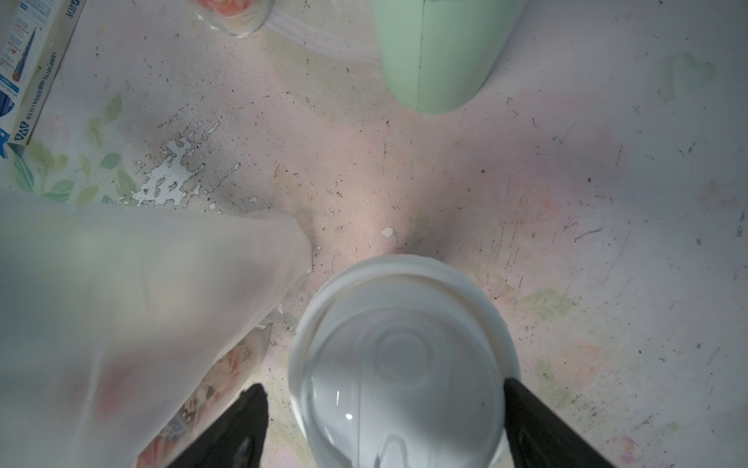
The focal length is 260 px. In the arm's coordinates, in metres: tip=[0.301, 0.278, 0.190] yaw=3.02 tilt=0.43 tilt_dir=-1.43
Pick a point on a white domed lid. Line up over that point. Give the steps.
White domed lid: at (401, 364)
Where the gripper would land: (379, 392)
Offset right in the picture ≈ 0.007 m
Offset up in the picture ≈ 0.014 m
Picture right, in the arm's axes = (cos(yaw), sin(yaw)) = (cos(3.02), sin(3.02)) = (-0.993, 0.121)
Picture up, in the arm's axes = (-sin(yaw), cos(yaw)) = (-0.121, -0.993)
Move = offset right × picture right + offset up × picture up = 0.007 × (-0.993, 0.121) + 0.014 × (-0.121, -0.993) = (-0.009, -0.013) m
New position = tip + move = (0.301, 0.278) + (-0.009, -0.013) = (0.292, 0.265) m
Length of the move = √((-0.009)² + (-0.013)²) = 0.016 m
Lined up before moving (within 0.02 m)? 0.016 < 0.02, so yes
